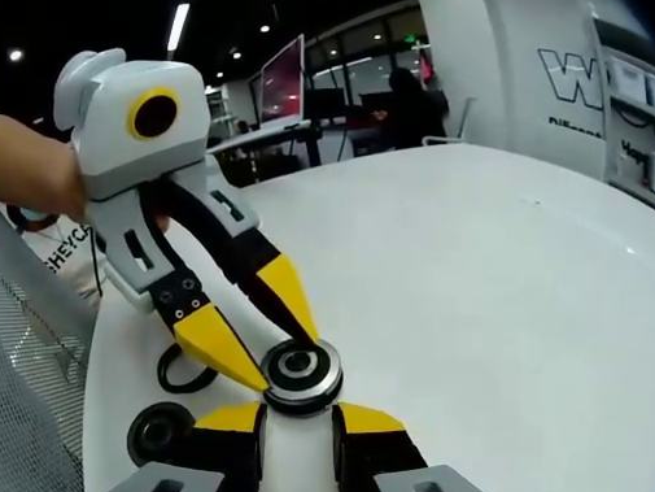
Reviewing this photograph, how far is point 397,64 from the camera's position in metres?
2.81

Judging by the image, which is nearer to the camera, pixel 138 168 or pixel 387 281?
pixel 138 168

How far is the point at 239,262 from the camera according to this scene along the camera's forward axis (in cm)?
12.8

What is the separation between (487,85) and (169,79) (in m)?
2.30

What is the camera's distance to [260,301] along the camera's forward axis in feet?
0.44

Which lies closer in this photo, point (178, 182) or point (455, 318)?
point (178, 182)

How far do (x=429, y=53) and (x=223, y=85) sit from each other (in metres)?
3.63

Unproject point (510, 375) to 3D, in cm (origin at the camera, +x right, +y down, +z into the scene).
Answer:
(10.7, 7.0, 11.8)

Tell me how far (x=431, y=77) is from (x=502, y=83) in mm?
681

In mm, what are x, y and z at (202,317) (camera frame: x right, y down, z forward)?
(-52, 29, 103)

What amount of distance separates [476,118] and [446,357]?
7.408 feet

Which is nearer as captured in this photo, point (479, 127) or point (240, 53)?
point (479, 127)

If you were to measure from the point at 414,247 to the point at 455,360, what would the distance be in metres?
0.14

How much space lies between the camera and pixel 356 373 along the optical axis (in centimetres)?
13.9

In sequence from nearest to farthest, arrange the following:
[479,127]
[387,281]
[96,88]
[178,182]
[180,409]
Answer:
[96,88]
[180,409]
[178,182]
[387,281]
[479,127]

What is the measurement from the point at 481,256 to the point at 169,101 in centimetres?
26.5

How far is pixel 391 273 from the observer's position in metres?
0.22

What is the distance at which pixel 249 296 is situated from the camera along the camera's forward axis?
5.38 inches

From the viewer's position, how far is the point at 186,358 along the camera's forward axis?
0.15 metres

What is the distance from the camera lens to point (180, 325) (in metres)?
0.10

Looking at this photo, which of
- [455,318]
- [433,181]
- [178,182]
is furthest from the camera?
[433,181]

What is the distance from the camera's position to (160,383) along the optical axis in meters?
0.13

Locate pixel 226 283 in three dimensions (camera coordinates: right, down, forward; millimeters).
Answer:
(-90, 33, 231)
